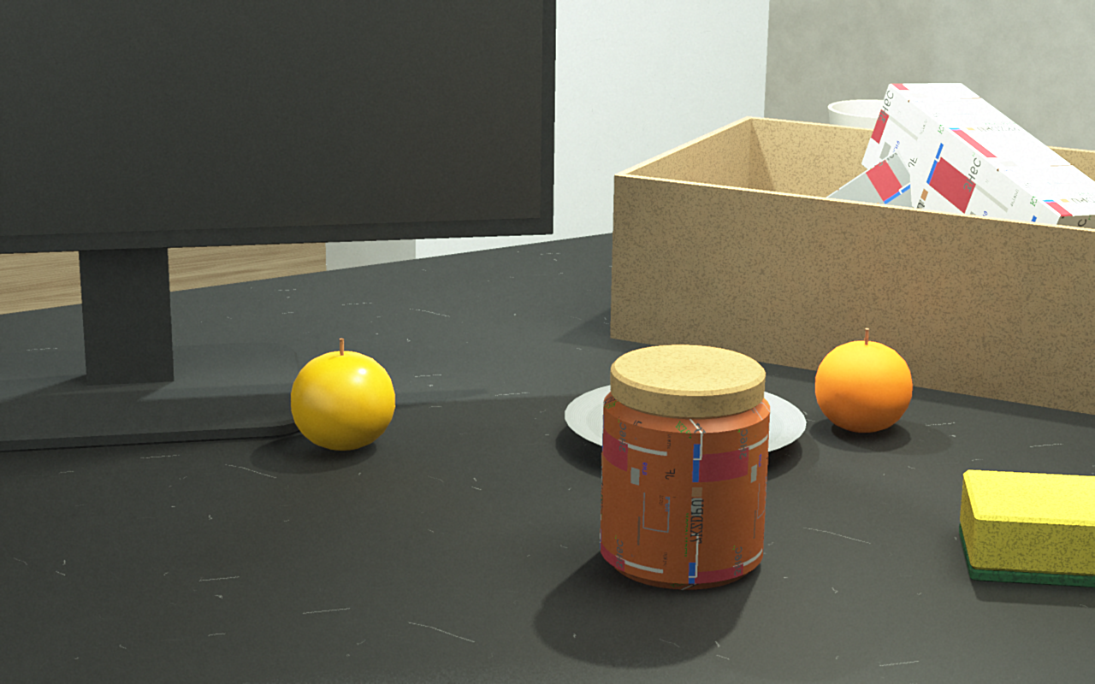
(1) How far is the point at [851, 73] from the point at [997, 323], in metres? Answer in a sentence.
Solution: A straight line from the point at [851, 73] to the point at [997, 323] would be 3.35 metres long.
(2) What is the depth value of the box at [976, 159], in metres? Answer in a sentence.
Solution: The distance between the lens and the box at [976, 159] is 1.29 metres.
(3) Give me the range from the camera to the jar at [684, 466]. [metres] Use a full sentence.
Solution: The distance between the camera and the jar at [684, 466] comes out to 0.92 metres.
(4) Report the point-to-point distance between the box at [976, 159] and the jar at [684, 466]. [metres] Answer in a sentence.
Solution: The distance of the box at [976, 159] from the jar at [684, 466] is about 0.47 metres.
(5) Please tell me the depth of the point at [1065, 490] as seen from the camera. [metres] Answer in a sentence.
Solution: The point at [1065, 490] lies at roughly 0.98 metres from the camera.
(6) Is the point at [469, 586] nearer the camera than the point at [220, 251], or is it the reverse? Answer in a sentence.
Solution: Of the two, the point at [469, 586] and the point at [220, 251], the one nearest the camera is the point at [469, 586].
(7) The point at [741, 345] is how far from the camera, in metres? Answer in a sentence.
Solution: In this image, the depth of the point at [741, 345] is roughly 1.31 metres.
